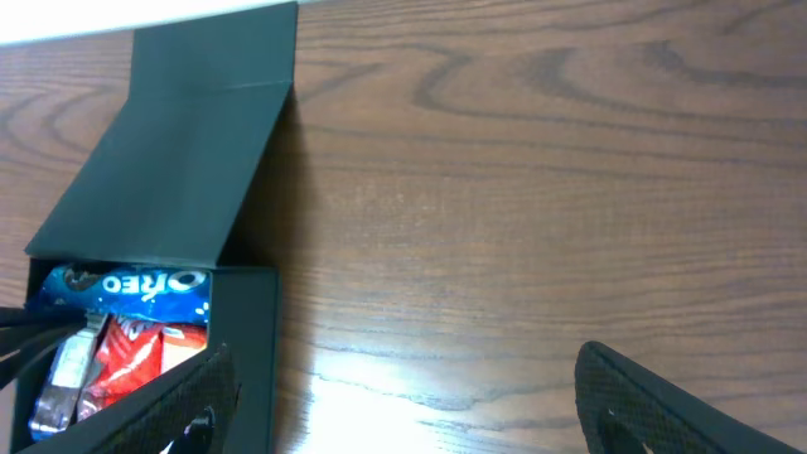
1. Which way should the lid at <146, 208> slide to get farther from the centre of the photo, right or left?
left
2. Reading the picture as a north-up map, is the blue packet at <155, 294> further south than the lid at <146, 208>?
yes
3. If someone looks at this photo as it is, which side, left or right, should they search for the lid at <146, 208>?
left
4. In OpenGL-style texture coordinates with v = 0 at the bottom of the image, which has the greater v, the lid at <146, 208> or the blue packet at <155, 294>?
the lid
